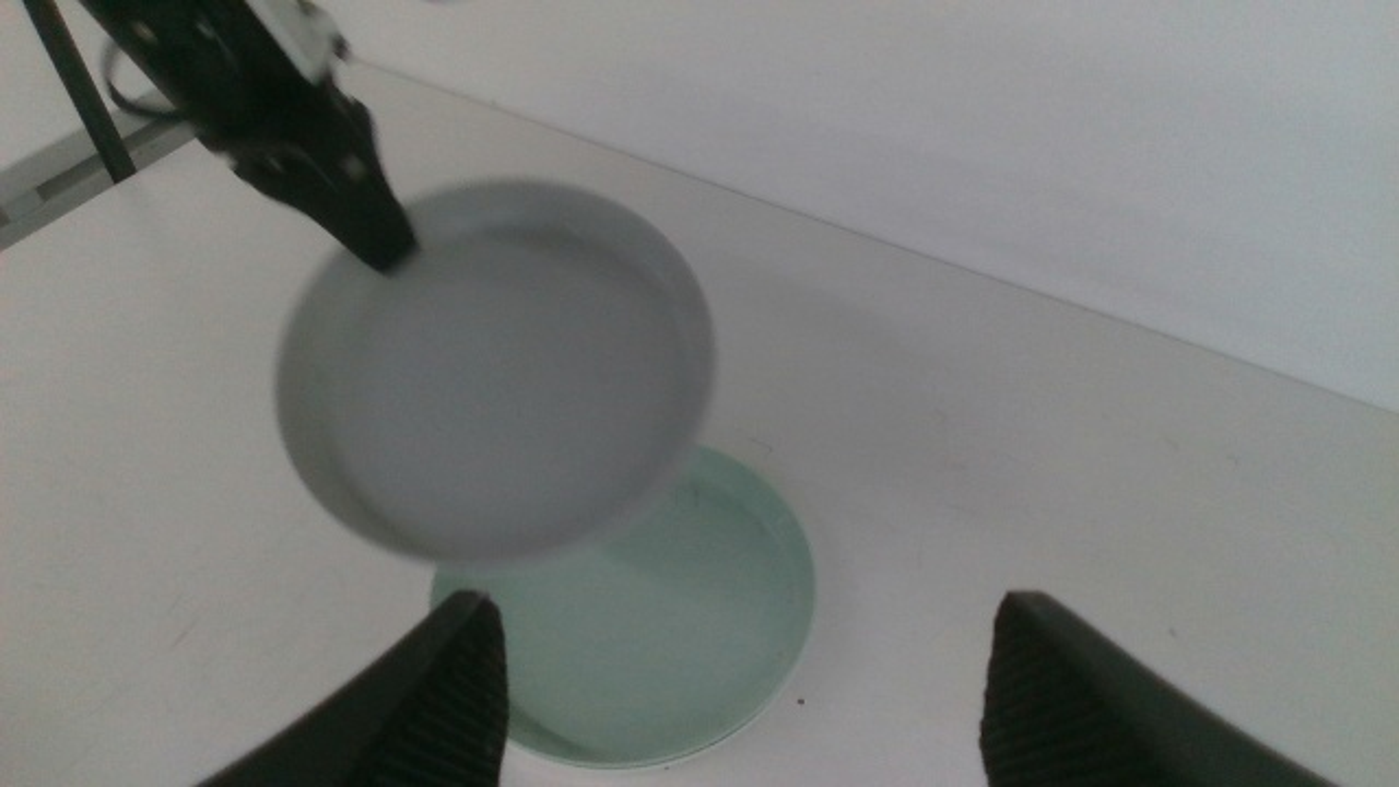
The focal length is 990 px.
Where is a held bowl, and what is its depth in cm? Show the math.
Pixel: (503, 372)
Endpoints: (279, 418), (711, 325)
Span in pixels = √((711 - 279)² + (418 - 325)²) = 442 px
Actual span ≈ 18.8 cm
Distance = focal length × actual span / span in pixels = 990 × 18.8 / 442 = 42.1 cm
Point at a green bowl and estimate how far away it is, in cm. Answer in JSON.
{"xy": [700, 635], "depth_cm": 47.5}
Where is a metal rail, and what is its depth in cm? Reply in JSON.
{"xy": [88, 165], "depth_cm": 81.1}
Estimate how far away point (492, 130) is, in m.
0.80
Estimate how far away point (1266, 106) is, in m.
0.51
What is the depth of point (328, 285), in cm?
44.3
